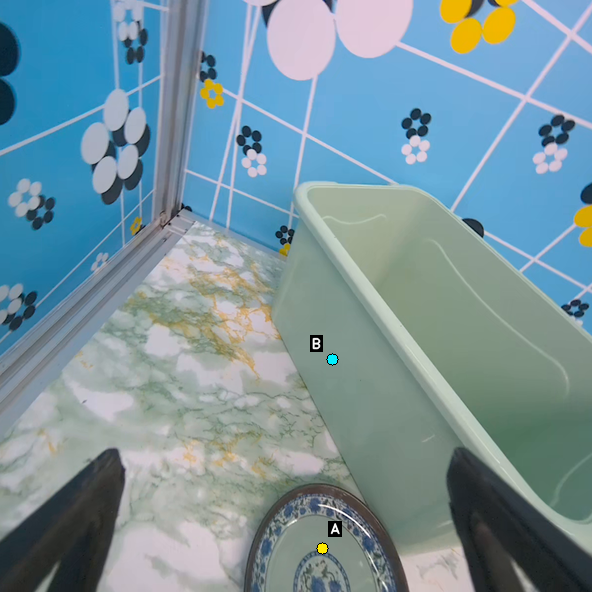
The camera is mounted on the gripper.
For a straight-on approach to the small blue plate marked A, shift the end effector 1.6 in to the right and 10.5 in down.
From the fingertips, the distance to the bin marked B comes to 10.6 in.
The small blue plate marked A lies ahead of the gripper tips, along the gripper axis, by 4.3 in.
